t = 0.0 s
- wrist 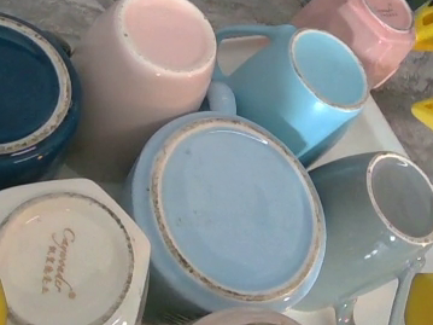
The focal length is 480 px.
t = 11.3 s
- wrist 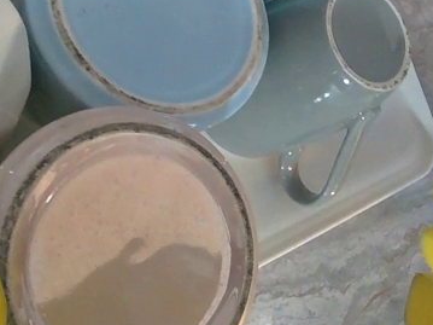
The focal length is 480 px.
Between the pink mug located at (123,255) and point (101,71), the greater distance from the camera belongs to point (101,71).
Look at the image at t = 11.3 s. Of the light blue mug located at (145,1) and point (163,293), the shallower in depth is point (163,293).
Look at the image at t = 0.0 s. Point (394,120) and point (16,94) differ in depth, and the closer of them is point (16,94).
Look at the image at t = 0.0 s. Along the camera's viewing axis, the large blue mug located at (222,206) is 221mm out.
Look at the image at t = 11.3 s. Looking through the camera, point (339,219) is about 312mm away.
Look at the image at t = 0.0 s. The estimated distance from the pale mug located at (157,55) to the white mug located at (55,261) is 107mm.
